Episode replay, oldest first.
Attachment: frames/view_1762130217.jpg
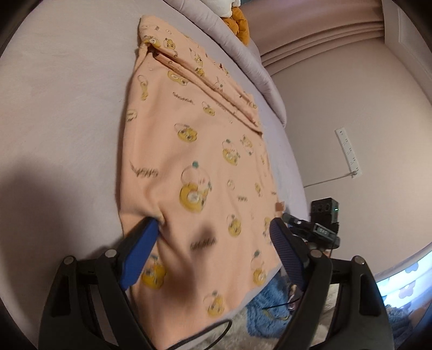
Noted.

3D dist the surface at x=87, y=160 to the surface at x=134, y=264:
6.2cm
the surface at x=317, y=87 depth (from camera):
119.5cm
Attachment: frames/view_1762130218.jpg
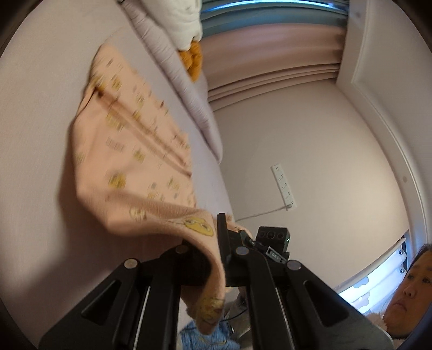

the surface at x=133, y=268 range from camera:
6.7cm
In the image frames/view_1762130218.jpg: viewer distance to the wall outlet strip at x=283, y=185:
141.8cm
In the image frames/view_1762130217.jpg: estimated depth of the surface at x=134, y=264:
6.8cm
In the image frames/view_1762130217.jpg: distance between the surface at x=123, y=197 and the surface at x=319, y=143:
151.2cm
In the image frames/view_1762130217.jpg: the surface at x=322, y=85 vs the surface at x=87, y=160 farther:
The surface at x=322, y=85
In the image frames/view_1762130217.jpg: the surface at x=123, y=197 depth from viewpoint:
8.6cm
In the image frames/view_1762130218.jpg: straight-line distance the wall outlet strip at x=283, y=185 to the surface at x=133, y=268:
149.8cm
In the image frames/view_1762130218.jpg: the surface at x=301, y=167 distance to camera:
141.3cm
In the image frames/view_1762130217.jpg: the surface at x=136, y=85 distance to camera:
10.8cm
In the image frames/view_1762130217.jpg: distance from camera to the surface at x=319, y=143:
122.8cm
